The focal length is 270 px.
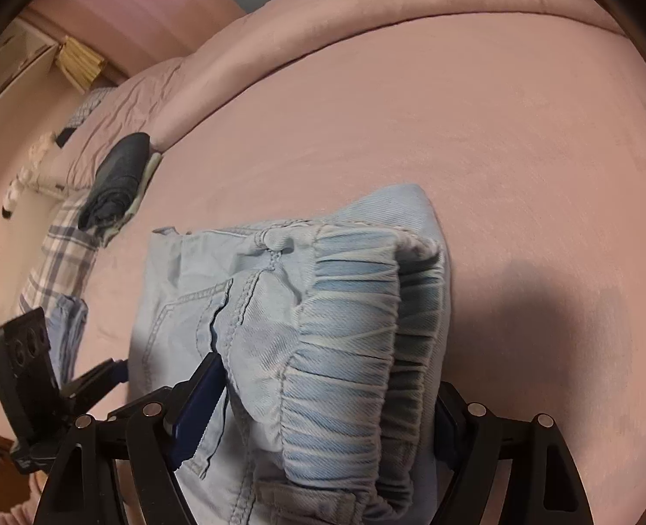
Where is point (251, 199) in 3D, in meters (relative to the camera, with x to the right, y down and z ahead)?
(-0.060, -0.054, 0.214)

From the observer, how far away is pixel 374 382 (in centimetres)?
6.9

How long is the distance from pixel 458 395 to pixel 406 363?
0.02 metres

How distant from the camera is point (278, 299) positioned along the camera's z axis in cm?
10.6

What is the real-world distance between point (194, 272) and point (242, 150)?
17.8 cm

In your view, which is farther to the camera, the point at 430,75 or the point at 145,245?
the point at 145,245

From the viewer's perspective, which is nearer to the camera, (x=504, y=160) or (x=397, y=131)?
(x=504, y=160)

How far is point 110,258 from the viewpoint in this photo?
449 millimetres

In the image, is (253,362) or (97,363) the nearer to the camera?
(253,362)

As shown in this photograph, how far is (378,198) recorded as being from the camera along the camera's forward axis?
12.9 cm

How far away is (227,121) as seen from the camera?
14.74 inches

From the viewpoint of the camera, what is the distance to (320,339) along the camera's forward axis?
7.5 centimetres

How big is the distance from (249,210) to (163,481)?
0.641 ft

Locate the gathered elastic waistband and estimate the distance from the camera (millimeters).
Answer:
[349,355], 71 millimeters

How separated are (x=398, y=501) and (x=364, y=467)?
0.03 m

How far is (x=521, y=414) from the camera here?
6.5cm

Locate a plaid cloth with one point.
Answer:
[59, 256]

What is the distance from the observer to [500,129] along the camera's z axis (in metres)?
0.12

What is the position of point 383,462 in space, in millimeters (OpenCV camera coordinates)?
(21, 65, 68)

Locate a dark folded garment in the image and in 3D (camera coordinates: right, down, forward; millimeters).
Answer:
(119, 177), at (-430, -193, 427)
